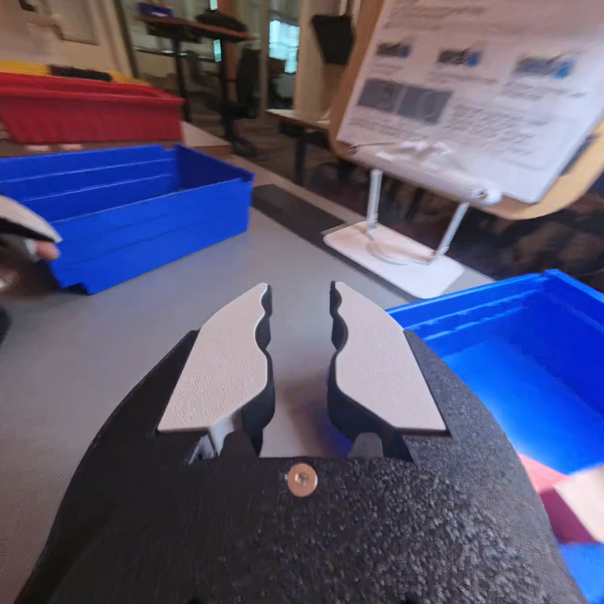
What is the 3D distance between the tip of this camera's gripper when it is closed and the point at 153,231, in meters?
0.28

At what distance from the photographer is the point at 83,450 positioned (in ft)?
0.64

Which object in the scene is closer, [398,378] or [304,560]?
[304,560]

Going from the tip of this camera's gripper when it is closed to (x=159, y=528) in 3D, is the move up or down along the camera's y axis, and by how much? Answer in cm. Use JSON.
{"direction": "down", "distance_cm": 4.7}

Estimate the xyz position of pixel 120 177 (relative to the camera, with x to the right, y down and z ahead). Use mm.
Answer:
(-319, -218, 446)

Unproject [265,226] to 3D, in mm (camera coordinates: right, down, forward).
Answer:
(-74, -151, 506)

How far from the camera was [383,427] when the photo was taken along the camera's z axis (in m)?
0.06

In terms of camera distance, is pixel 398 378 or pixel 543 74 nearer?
pixel 398 378

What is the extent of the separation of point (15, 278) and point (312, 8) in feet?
18.50

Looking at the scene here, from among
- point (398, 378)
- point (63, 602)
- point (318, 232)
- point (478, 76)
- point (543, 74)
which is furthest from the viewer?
point (318, 232)

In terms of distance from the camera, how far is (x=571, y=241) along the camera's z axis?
1.60m

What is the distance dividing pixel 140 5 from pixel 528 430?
13.908 ft

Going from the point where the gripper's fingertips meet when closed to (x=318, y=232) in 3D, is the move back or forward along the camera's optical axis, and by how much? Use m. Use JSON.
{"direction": "forward", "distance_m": 0.372}

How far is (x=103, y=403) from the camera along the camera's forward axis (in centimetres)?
22.3

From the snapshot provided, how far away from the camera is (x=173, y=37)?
8.702ft

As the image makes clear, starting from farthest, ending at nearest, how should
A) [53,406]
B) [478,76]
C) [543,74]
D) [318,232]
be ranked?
1. [318,232]
2. [478,76]
3. [543,74]
4. [53,406]

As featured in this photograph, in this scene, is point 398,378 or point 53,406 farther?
point 53,406

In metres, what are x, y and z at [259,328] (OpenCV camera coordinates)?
(-0.016, 0.010, 0.096)

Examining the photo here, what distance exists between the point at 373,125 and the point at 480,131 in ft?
0.46

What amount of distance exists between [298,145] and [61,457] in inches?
105.19

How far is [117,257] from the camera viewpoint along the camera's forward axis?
0.31 metres

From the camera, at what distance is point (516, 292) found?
0.29 m

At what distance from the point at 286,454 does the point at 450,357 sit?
0.23m

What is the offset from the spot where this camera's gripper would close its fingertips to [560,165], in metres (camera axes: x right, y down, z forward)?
(0.275, -0.136, 0.125)

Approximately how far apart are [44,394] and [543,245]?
298.9 cm

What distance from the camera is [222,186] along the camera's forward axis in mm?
373

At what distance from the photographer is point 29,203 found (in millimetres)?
367
